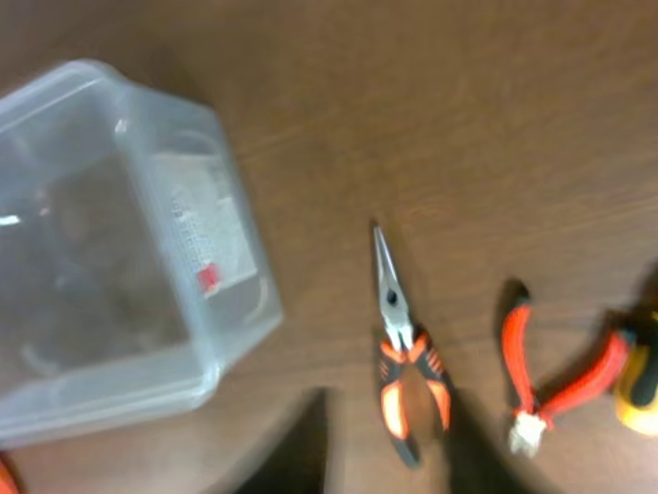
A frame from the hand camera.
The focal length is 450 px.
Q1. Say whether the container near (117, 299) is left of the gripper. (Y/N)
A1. Y

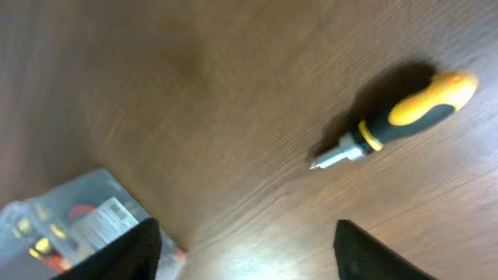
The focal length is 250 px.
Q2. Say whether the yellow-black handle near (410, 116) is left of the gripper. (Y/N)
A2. N

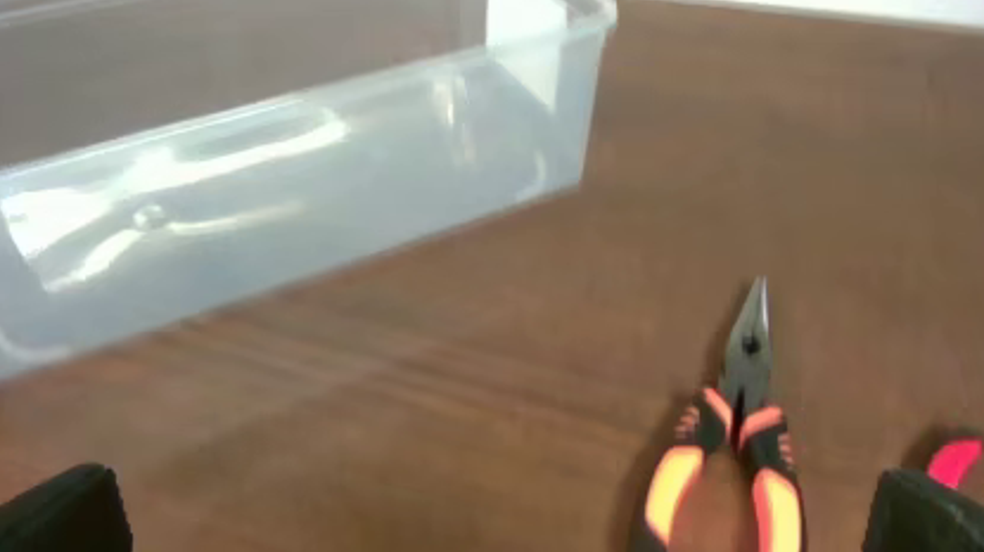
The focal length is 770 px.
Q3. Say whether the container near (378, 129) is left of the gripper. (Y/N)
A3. Y

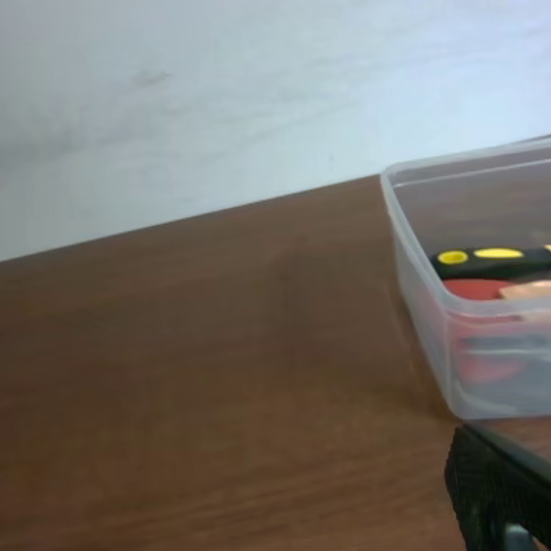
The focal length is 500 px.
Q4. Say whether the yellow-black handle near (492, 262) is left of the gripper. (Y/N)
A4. N

